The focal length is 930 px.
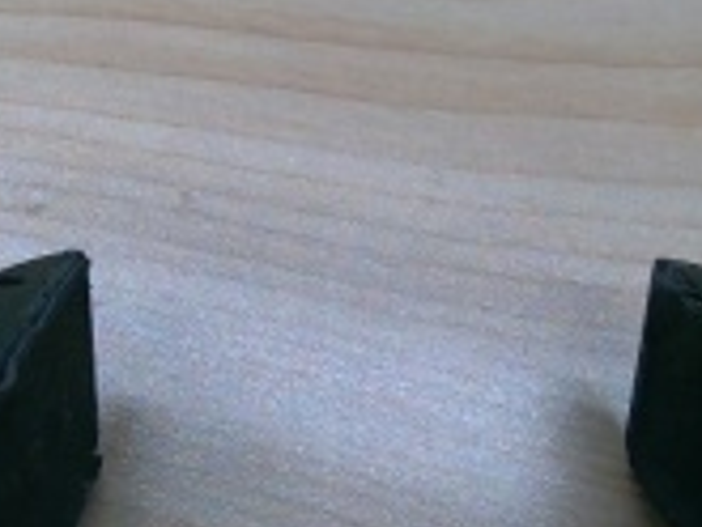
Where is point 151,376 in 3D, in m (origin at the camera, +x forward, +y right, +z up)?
(0.109, -0.024, -0.014)

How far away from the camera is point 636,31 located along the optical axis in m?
0.143

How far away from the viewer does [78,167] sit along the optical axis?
0.124 m

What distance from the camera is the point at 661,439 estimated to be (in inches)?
3.48

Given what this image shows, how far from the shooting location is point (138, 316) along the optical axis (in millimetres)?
113

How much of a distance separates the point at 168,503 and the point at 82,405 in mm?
21

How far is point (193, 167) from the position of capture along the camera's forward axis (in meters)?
0.125

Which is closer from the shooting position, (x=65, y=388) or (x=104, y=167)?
(x=65, y=388)

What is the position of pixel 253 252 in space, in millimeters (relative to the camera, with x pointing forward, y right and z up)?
(119, -13, 1)

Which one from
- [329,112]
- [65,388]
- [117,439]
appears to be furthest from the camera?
[329,112]

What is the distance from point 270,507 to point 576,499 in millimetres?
34

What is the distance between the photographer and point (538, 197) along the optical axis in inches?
4.97

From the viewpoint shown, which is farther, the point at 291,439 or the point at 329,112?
the point at 329,112

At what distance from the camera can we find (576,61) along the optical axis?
0.456 feet

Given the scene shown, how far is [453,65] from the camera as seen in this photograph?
5.41 inches

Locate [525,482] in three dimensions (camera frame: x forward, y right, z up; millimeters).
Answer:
(106, 20, -25)

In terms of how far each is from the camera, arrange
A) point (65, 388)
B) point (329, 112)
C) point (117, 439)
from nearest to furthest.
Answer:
1. point (65, 388)
2. point (117, 439)
3. point (329, 112)

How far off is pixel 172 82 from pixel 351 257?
0.038 m

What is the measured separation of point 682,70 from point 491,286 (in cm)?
4.8

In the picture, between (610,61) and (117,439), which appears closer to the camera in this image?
(117,439)

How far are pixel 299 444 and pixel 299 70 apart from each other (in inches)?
2.24

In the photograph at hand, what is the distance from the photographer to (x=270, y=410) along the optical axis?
0.355 ft

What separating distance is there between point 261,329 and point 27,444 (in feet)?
0.143
